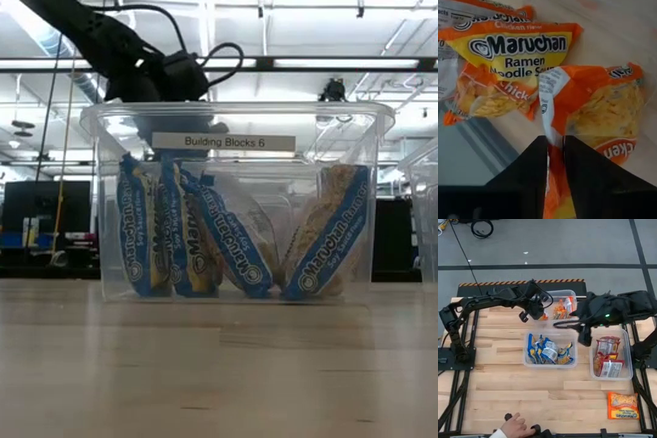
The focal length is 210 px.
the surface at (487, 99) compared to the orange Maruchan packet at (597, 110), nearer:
The orange Maruchan packet at (597, 110)
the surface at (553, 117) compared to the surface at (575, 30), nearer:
The surface at (553, 117)
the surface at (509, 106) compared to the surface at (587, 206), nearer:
The surface at (587, 206)
